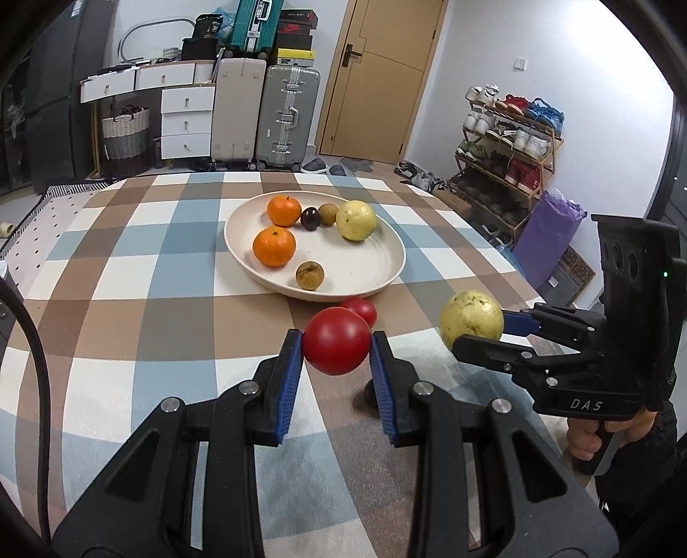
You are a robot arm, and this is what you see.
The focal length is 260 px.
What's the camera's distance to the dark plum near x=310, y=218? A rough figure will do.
383 millimeters
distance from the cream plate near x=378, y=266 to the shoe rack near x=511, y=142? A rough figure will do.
1817 millimeters
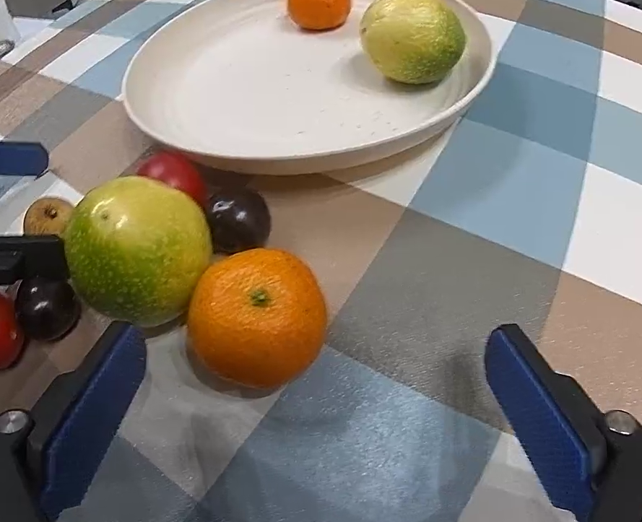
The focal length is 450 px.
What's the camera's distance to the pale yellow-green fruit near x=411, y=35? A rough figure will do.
199 millimeters
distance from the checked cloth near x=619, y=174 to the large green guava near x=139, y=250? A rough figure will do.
221 millimeters
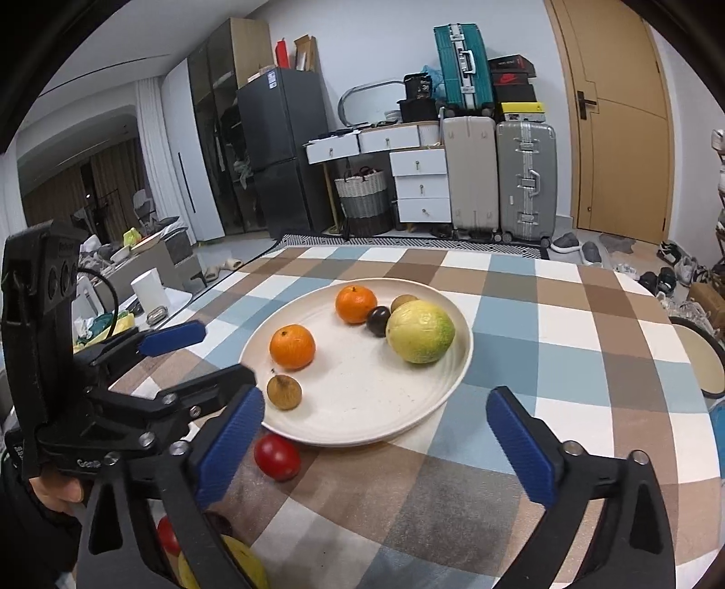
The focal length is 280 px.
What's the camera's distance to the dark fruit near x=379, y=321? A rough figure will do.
277 millimeters
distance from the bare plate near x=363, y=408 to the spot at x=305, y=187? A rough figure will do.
2292 millimeters
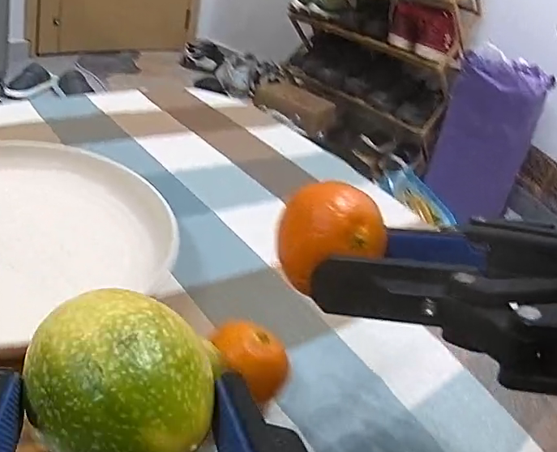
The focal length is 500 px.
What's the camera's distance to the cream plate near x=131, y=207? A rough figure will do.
384 millimeters
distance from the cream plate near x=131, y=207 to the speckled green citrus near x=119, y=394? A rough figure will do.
302 millimeters
